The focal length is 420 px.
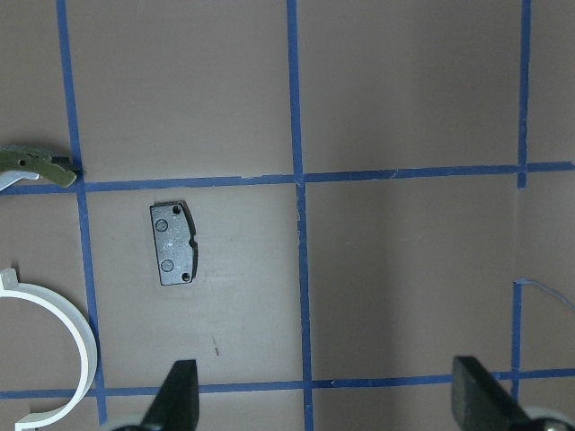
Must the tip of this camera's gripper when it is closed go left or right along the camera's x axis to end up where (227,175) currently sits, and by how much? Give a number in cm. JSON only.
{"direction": "left", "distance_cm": 8.0}

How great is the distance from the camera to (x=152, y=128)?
1.466 ft

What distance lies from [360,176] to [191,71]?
8.32 inches

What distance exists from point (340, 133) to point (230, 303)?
0.740ft

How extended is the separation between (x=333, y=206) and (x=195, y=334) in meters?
0.214

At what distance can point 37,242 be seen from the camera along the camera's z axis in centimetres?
46.3

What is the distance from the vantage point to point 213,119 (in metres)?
0.446

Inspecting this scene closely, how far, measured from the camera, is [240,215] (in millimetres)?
458

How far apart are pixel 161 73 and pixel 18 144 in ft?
0.570

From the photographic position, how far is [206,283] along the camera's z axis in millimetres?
468

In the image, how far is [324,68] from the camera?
0.439 m

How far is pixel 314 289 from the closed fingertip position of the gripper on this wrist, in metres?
0.310

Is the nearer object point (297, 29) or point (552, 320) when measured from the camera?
point (297, 29)

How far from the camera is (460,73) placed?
0.439 meters

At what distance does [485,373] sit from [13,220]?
0.495 metres

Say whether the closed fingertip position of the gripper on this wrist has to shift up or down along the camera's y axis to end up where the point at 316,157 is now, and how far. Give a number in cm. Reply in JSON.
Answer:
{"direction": "up", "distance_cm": 12.2}

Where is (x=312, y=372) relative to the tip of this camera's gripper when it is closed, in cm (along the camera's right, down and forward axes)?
(1.3, 12.2, 32.1)

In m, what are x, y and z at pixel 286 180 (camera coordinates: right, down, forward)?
(-0.004, -0.040, 0.453)

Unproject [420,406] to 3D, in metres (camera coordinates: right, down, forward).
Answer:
(0.152, 0.221, 0.486)

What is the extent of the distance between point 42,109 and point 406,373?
0.499 m

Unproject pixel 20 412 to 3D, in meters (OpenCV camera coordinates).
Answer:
(-0.317, 0.230, 0.487)

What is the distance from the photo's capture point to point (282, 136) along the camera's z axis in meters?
0.448

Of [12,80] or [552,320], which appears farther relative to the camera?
[552,320]

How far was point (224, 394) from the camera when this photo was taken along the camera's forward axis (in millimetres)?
485
